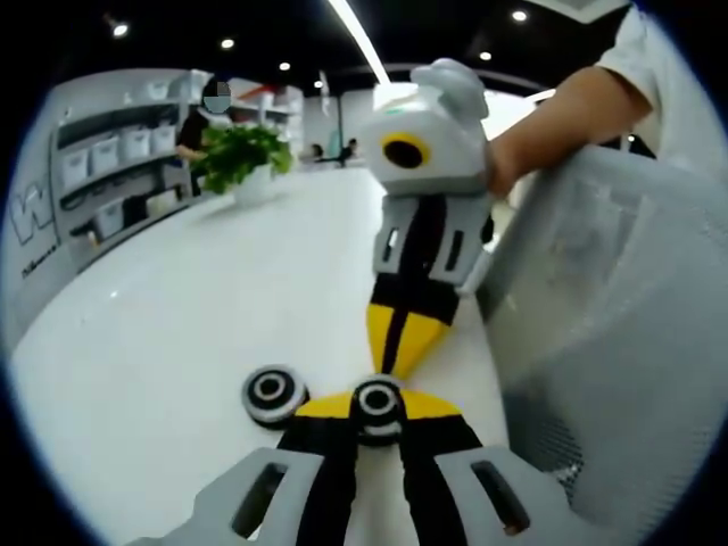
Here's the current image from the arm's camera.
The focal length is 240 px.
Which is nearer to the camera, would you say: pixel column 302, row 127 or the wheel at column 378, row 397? the wheel at column 378, row 397
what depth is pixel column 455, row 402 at 135 mm
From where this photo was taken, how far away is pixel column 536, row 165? 179 mm
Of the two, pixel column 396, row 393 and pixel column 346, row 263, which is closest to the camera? pixel column 396, row 393
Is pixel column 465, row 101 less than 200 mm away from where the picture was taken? yes
